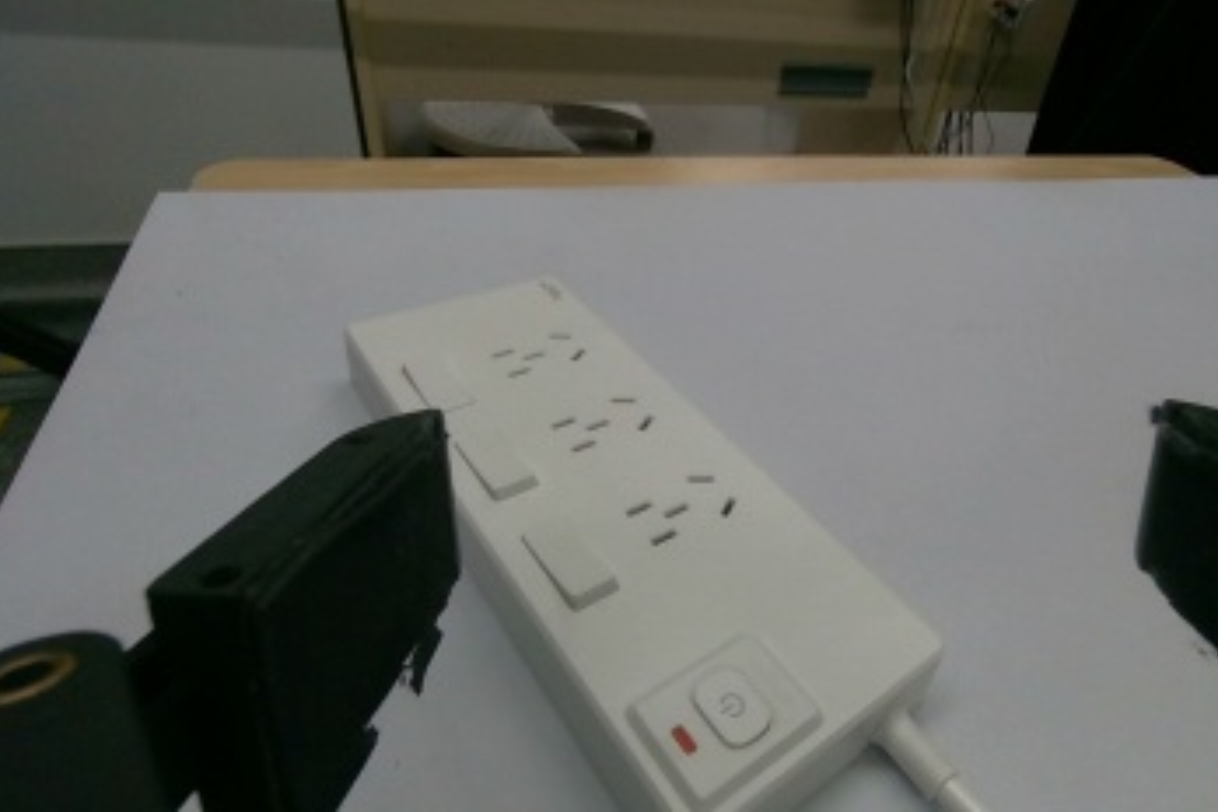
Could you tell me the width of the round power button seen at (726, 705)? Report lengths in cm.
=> 1.8 cm
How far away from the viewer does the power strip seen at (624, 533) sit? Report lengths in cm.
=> 21.6 cm
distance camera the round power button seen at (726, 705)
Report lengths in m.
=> 0.177 m
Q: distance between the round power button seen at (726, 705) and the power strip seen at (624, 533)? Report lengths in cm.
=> 5.8 cm
